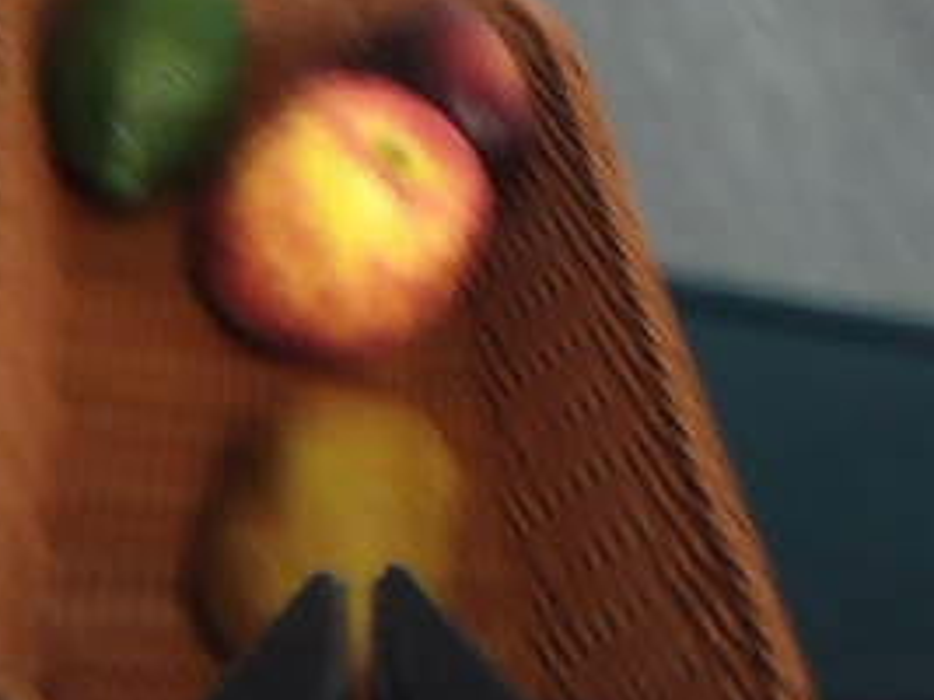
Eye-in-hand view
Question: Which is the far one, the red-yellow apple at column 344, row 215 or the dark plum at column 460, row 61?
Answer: The dark plum.

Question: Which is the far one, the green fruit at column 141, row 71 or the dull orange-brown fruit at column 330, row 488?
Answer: The green fruit.

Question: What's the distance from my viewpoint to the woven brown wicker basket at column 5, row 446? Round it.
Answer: It's about 33 cm away.

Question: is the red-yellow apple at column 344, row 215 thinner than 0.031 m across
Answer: no

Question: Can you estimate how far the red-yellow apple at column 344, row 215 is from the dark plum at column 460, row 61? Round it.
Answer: Somewhere around 8 cm.

